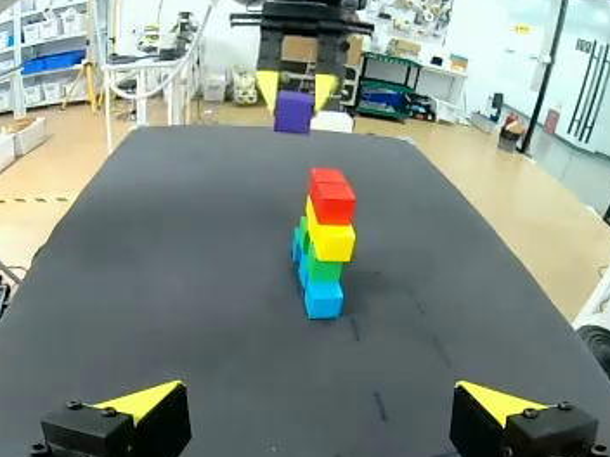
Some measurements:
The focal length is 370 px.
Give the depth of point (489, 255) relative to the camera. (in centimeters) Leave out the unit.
49
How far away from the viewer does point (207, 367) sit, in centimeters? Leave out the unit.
29
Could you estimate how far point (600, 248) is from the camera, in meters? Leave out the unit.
2.21
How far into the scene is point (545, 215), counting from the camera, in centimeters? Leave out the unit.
253
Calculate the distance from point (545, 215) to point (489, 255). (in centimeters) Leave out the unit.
264
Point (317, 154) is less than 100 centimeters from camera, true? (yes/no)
Yes
